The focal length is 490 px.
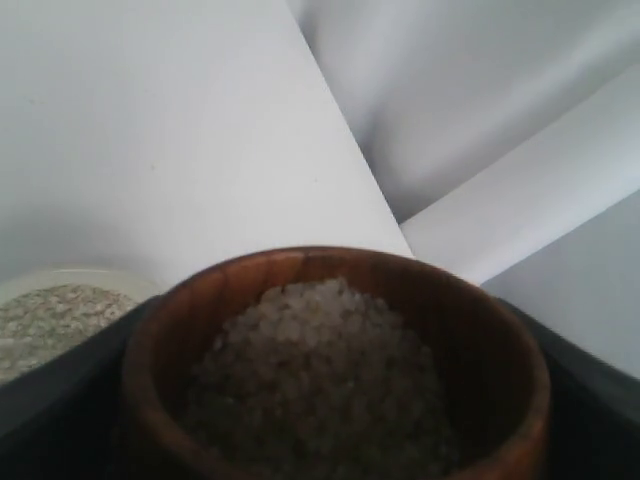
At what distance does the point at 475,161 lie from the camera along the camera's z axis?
411mm

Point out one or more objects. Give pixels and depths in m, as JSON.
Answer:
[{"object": "cup", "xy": [301, 263], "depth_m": 0.122}]

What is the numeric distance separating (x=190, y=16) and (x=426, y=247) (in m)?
0.32

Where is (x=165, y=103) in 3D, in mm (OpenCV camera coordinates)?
(-127, -96, 409)

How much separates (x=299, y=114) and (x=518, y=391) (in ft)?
1.36

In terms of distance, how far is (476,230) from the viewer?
395mm

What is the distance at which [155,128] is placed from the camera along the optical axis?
1.282 ft

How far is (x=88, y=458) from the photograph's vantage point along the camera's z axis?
0.267ft

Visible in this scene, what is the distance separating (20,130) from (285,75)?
24.9cm

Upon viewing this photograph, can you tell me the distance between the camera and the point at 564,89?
0.34 meters

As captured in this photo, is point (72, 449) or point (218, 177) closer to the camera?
point (72, 449)

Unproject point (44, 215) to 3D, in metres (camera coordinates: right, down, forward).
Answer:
(-0.174, -0.003, 0.314)

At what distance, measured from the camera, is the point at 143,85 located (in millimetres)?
408

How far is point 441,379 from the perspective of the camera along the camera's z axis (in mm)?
114

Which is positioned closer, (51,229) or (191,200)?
(51,229)

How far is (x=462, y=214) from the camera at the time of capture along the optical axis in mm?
407

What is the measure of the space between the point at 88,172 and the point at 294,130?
0.617 ft
